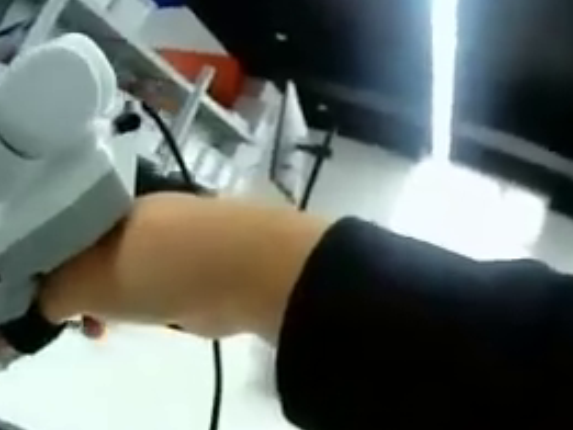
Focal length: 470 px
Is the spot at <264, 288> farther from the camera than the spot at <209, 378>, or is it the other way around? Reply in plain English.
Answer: That would be the spot at <209, 378>.
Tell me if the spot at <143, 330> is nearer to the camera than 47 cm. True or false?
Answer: false
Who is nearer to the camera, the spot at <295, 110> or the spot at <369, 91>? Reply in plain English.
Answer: The nearer one is the spot at <295, 110>.
